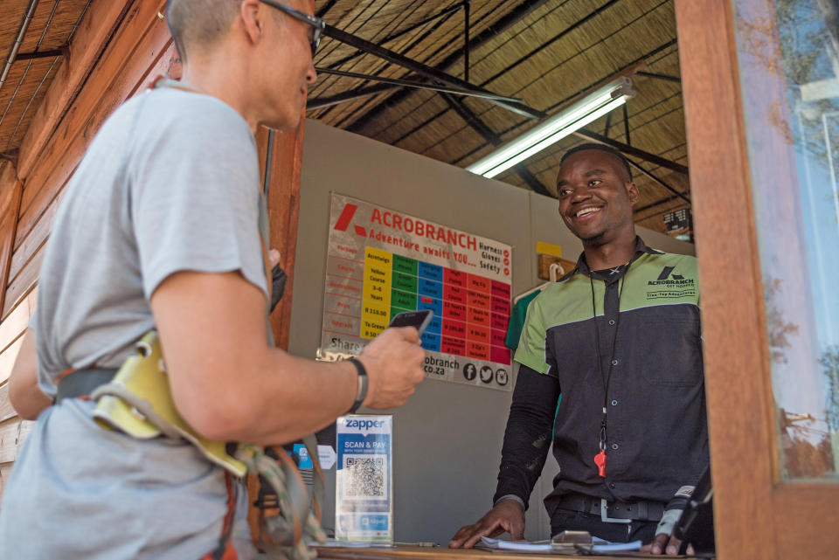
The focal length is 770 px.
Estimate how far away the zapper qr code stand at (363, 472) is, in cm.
175.3
